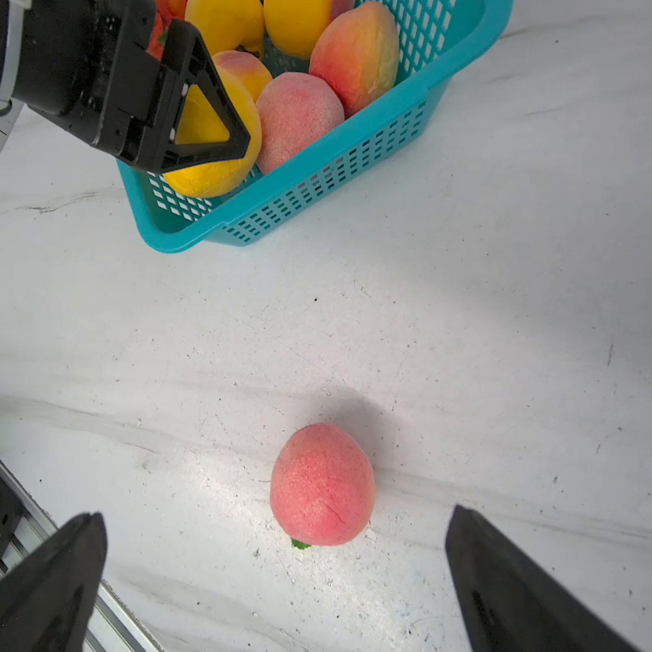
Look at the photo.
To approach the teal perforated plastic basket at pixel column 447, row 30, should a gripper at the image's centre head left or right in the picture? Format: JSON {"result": "right"}
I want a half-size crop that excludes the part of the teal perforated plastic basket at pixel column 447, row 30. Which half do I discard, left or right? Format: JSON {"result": "right"}
